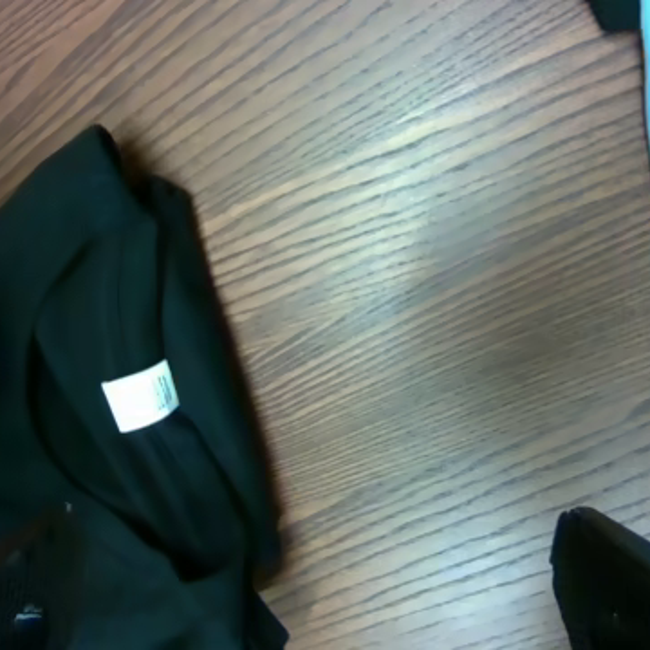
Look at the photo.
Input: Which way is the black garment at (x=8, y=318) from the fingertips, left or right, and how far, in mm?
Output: left by 165
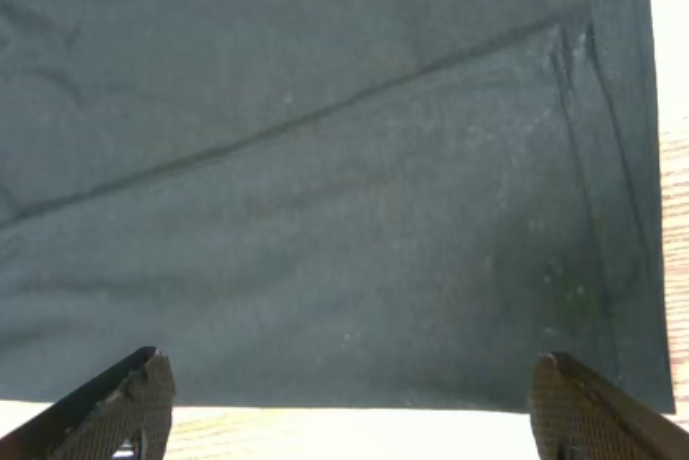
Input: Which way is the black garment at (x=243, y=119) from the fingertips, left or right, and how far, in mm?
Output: left by 59
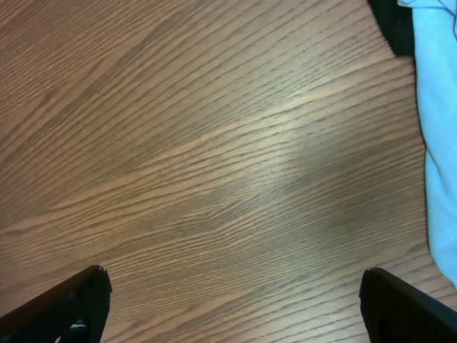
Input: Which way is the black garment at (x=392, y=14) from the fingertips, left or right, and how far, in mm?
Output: right by 126
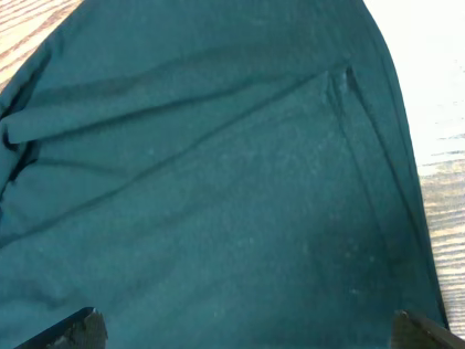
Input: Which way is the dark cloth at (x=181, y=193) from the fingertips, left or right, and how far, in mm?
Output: left by 47
